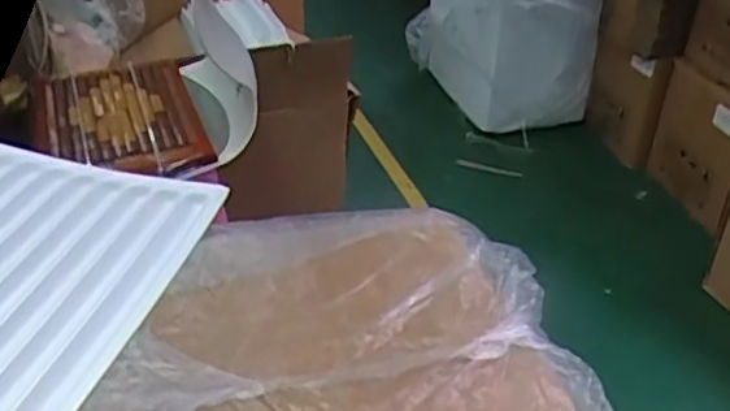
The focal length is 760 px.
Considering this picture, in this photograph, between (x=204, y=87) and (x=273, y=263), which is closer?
(x=273, y=263)

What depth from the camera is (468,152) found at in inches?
83.72

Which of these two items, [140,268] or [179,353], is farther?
[179,353]

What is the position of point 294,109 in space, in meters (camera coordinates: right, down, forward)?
(-0.152, -0.205, 1.629)

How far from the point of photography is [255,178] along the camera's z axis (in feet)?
5.93

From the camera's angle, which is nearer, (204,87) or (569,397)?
(569,397)

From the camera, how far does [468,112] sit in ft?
7.60

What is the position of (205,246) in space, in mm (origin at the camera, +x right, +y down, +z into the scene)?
(-190, 49, 906)

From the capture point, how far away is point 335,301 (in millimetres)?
890

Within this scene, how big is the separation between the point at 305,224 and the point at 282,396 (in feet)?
0.95

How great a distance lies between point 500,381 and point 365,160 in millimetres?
1263

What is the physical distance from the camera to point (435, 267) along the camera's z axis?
0.94 metres

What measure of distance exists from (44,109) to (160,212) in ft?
3.12

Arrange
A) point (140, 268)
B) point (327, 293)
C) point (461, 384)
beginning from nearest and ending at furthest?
point (140, 268), point (461, 384), point (327, 293)

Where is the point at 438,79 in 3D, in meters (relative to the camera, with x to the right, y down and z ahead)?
(0.224, -0.383, 2.317)

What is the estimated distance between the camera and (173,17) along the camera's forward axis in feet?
5.37

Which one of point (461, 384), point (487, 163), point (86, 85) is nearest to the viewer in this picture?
point (461, 384)

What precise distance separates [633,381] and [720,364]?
0.22 m

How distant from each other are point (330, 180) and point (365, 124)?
9.72 inches

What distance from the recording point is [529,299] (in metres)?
0.88

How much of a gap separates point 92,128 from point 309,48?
48.1 cm

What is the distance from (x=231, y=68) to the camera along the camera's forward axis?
1.08m

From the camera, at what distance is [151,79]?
1.27 meters
